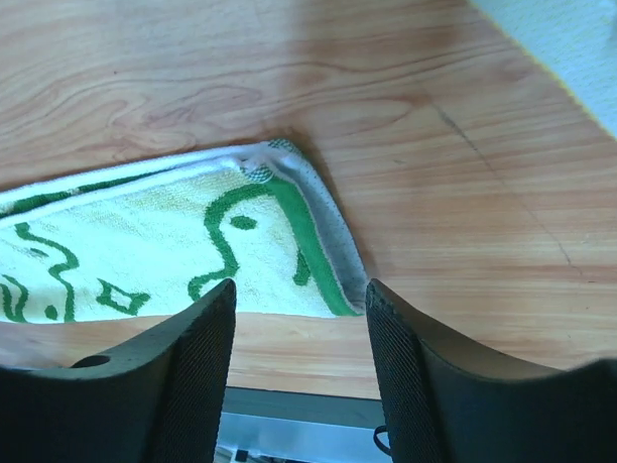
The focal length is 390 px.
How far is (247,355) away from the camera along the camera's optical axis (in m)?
0.373

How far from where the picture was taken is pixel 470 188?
0.514 ft

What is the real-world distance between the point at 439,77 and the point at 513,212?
0.242 ft

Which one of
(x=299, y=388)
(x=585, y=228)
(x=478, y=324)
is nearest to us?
(x=585, y=228)

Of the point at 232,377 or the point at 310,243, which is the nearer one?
the point at 310,243

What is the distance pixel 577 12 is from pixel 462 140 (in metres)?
0.049

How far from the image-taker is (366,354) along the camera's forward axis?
1.054ft

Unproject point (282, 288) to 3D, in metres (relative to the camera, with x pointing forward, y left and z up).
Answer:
(0.226, 0.015, -0.033)

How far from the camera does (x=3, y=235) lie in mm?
239

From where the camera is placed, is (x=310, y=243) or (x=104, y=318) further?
(x=104, y=318)

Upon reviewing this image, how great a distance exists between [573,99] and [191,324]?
0.130 meters

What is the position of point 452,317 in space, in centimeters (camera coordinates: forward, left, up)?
(24.6, -9.0, -5.4)

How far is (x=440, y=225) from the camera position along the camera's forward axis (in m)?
0.178

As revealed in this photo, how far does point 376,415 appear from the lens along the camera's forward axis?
18.39 inches

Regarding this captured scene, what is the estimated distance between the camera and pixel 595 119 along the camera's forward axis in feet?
0.409

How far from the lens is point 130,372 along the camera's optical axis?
6.1 cm

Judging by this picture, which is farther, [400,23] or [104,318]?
[104,318]

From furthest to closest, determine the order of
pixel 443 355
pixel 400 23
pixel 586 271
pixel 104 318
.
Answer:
1. pixel 104 318
2. pixel 586 271
3. pixel 400 23
4. pixel 443 355

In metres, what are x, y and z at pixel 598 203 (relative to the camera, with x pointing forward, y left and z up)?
(0.153, -0.114, 0.011)

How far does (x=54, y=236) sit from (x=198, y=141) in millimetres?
136

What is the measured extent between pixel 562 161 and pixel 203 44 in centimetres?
13.1

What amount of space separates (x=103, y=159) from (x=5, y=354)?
538 mm

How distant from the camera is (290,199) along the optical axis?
16.4 cm
